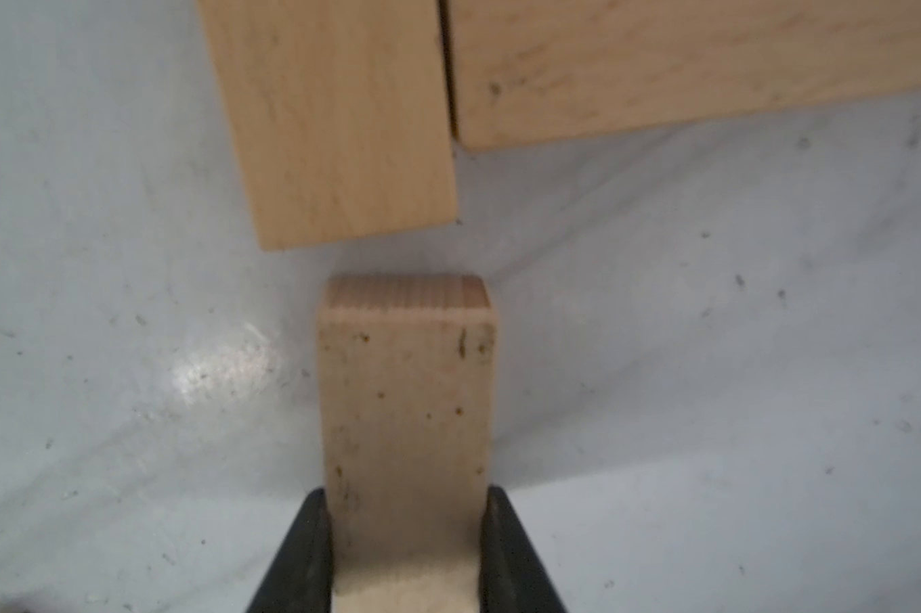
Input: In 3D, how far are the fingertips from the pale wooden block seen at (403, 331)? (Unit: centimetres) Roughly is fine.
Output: 5
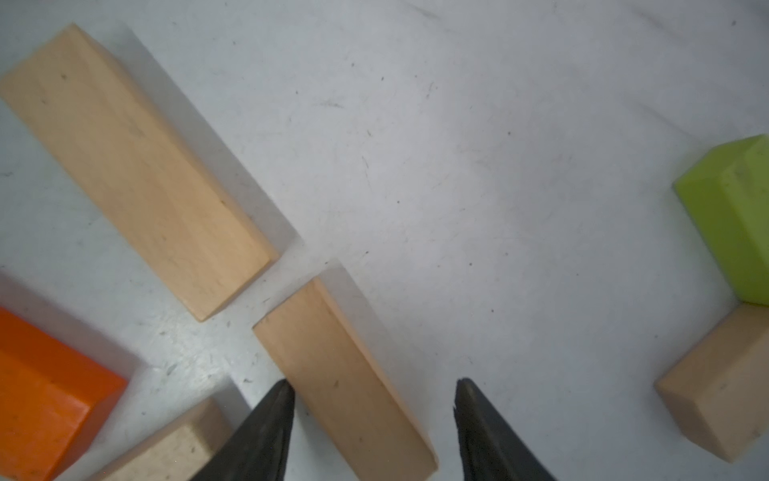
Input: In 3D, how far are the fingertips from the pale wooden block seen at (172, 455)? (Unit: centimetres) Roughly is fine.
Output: 6
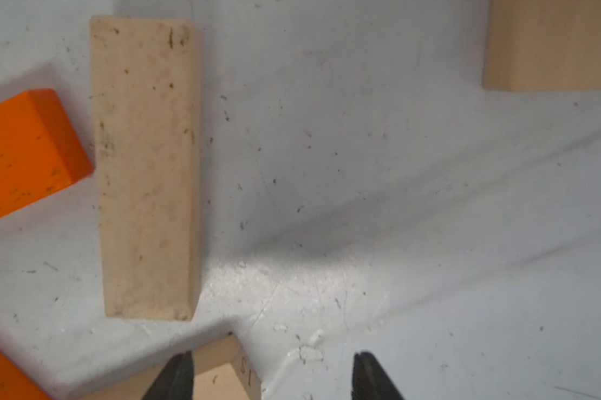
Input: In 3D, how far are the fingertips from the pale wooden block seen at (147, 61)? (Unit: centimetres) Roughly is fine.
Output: 9
